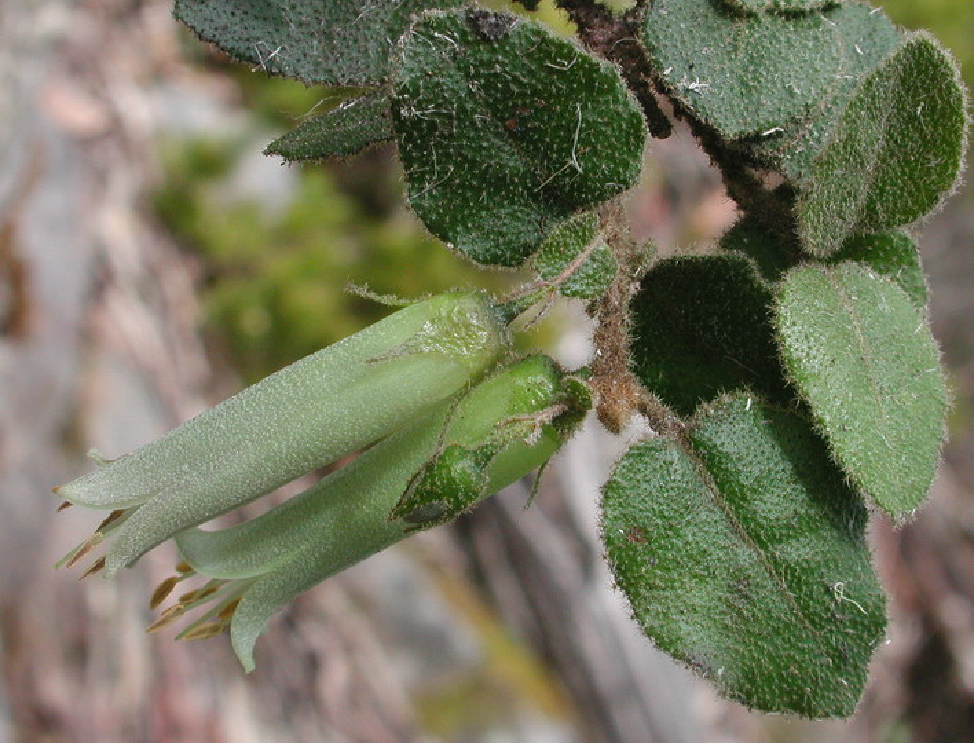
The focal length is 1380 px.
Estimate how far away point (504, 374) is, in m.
0.087
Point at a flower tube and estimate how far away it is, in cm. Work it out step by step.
Location: (292, 424)
Opposite edges: (73, 556), (498, 321)
Apparent size = sqrt((498 - 73)^2 + (556 - 321)^2) = 486 px
Actual size ≈ 3.1 cm
Distance from the camera = focal length * actual size / apparent size = 1380 * 3.1 / 486 = 8.8 cm
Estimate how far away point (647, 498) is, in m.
0.088
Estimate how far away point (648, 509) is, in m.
0.088
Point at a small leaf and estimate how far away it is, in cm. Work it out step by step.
Location: (749, 560)
Opposite edges: (666, 439), (848, 714)
Apparent size = sqrt((848 - 666)^2 + (714 - 439)^2) = 330 px
Actual size ≈ 2.1 cm
Distance from the camera = focal length * actual size / apparent size = 1380 * 2.1 / 330 = 8.8 cm
